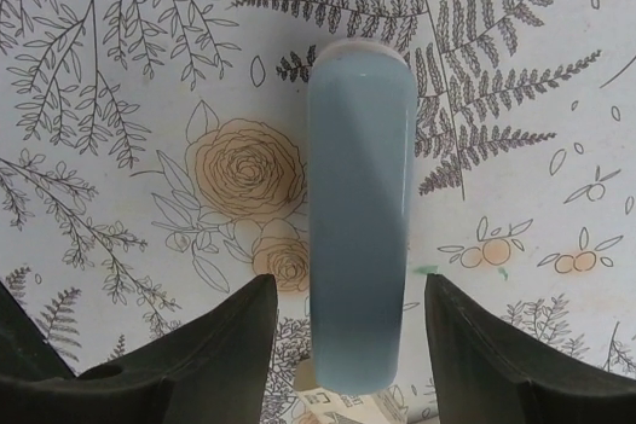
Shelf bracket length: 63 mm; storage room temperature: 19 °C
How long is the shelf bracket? The shelf bracket is 63 mm long.
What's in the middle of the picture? a long, smooth, pale blue object
How far left/right must the TCP travel to sit in line with the light-blue stapler bar at (357,254)? Reply in plain English. From here, 2 millimetres right.
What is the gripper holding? nothing; its fingers are open
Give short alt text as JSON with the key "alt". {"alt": "A long pale blue object on a surface with botanical line drawings, seen between two dark gripper fingers"}
